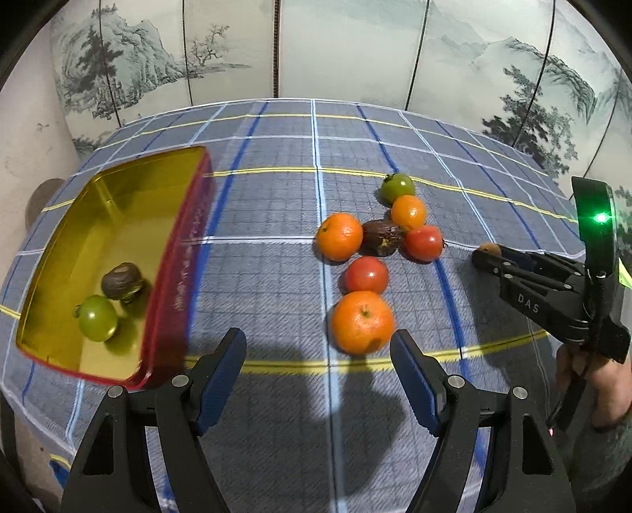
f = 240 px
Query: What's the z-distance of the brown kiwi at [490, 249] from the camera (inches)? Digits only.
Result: 7.6
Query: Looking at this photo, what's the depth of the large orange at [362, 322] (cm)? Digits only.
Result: 13.7
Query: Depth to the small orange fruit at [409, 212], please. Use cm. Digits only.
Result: 20.3
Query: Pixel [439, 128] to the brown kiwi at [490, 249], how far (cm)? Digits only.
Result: 41.8
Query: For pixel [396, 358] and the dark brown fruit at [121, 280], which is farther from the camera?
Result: dark brown fruit at [121, 280]
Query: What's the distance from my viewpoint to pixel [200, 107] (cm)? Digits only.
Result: 45.2
